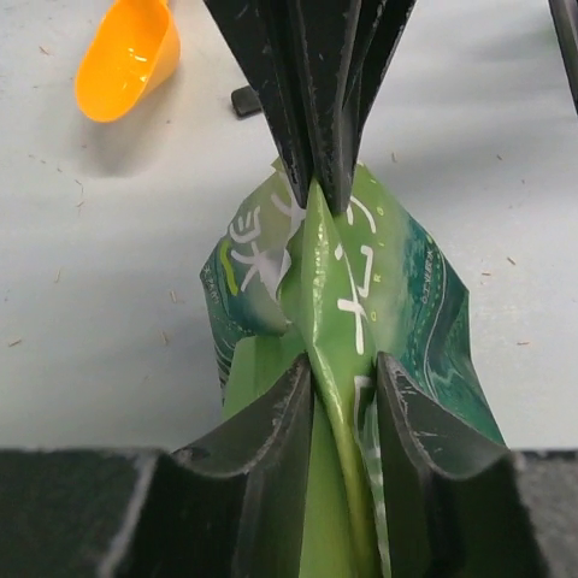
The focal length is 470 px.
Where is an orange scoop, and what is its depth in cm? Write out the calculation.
Location: (134, 53)
Edge pixels: (93, 42), (165, 77)
Span in pixels = sqrt((165 - 93)^2 + (77 - 42)^2) = 80 px
Physical span: about 6.1 cm
Depth = focal length * physical span / span in pixels = 470 * 6.1 / 80 = 35.8 cm
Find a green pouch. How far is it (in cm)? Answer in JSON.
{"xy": [353, 285], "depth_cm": 15.2}
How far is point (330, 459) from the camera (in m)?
0.14
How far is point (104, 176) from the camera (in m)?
0.36
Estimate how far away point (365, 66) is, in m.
0.16
